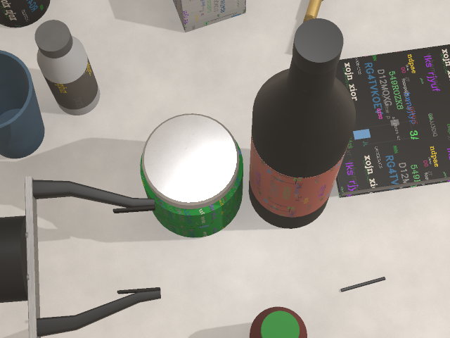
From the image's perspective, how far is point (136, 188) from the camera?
0.797 m

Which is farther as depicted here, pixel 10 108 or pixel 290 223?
pixel 10 108

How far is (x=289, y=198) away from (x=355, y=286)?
12.6cm

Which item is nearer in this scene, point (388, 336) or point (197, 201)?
point (197, 201)

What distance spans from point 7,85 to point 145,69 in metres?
0.137

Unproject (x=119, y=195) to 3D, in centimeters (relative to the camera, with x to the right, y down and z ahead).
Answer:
(-8.7, 2.2, 69.4)

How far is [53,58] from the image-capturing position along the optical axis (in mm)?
719

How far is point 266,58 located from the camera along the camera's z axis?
0.840m

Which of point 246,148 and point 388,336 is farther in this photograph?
point 246,148

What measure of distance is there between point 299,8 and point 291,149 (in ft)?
0.985

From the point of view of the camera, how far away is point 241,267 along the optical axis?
77.1 centimetres

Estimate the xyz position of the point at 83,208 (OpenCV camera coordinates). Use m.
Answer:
(-0.133, 0.037, 0.791)

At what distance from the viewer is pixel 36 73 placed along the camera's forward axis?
2.747ft

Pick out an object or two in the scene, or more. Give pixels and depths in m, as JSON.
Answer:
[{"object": "bottle", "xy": [301, 130], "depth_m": 0.583}]

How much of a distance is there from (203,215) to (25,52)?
0.276 meters

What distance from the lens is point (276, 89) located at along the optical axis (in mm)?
585

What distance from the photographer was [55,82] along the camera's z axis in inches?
29.55

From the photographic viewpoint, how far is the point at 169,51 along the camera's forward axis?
0.843m
